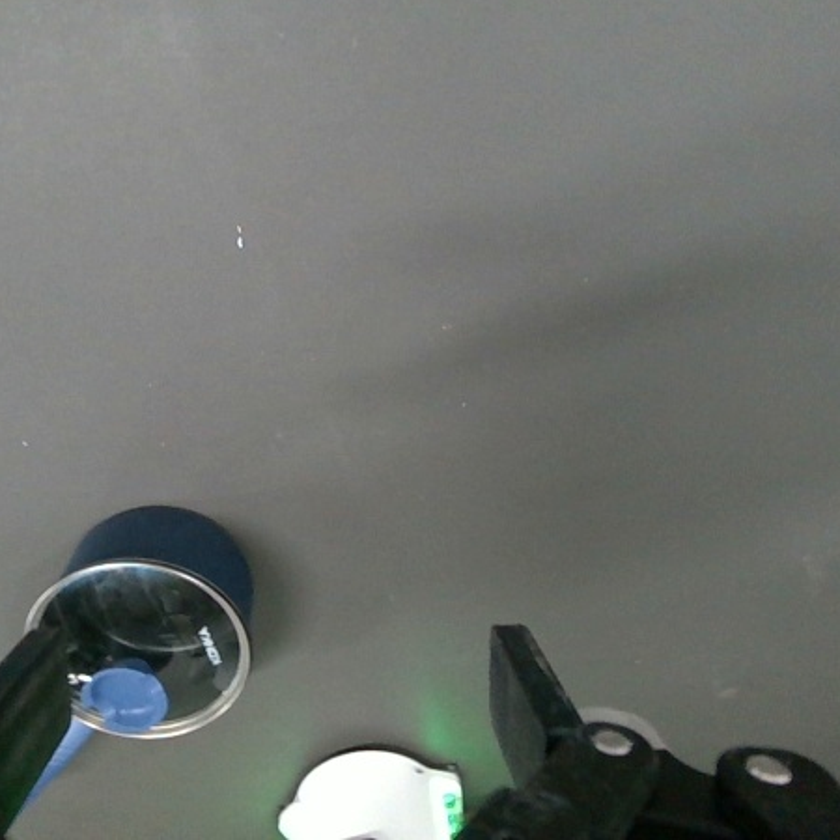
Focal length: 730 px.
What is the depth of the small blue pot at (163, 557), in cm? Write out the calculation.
Actual size ≈ 17.8 cm
Opposite edges: (99, 523), (206, 722)
Apparent size = sqrt((206 - 99)^2 + (722 - 523)^2) = 226 px
Distance from the camera = focal length * actual size / apparent size = 730 * 17.8 / 226 = 57.5 cm
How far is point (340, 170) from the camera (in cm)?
49.8
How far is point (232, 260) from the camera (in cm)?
52.1
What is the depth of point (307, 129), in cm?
48.7
